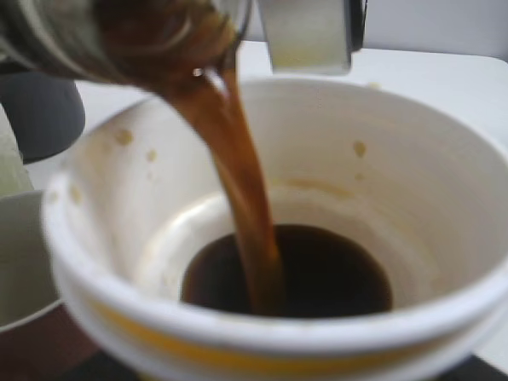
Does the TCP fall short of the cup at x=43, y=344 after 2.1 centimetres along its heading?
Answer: No.
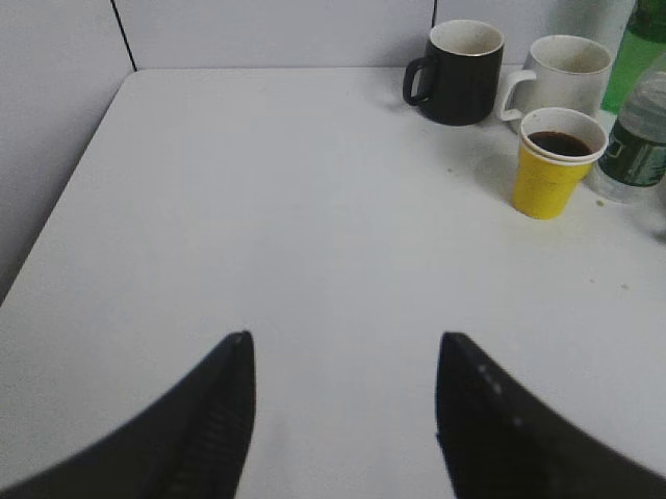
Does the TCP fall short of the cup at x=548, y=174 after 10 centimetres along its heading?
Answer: Yes.
